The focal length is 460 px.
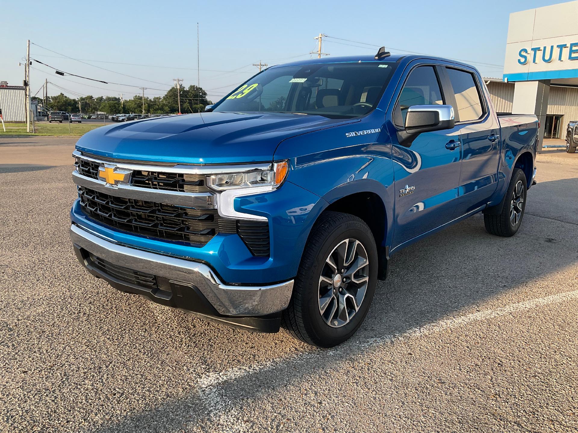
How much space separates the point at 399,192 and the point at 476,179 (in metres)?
1.57

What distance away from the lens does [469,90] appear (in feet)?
15.1

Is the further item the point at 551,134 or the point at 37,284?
the point at 551,134

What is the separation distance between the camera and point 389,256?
3475 millimetres

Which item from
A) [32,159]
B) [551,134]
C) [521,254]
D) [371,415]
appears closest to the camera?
[371,415]

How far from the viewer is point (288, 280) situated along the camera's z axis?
8.33 feet

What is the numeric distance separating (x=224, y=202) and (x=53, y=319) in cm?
179

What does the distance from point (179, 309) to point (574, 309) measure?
120 inches

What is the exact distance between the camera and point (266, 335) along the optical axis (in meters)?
3.14

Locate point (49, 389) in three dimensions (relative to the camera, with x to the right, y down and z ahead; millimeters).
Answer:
(-1287, 929, 2492)

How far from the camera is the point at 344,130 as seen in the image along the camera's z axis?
9.43ft

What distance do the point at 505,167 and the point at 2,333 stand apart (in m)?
4.93

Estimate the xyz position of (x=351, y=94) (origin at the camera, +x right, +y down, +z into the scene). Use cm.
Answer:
(48, -95, 360)

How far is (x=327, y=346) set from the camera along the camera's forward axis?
2900mm

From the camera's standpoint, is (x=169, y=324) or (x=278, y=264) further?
(x=169, y=324)

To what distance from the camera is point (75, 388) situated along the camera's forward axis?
250 centimetres

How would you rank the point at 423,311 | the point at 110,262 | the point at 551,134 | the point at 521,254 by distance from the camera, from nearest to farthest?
the point at 110,262, the point at 423,311, the point at 521,254, the point at 551,134

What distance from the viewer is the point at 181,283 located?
2467 mm

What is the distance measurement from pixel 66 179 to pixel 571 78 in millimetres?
19131

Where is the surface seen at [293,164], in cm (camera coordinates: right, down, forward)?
(3, -28, 249)

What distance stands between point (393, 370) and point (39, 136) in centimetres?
3531

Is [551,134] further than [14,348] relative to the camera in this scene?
Yes

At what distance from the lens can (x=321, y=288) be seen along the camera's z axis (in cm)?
287
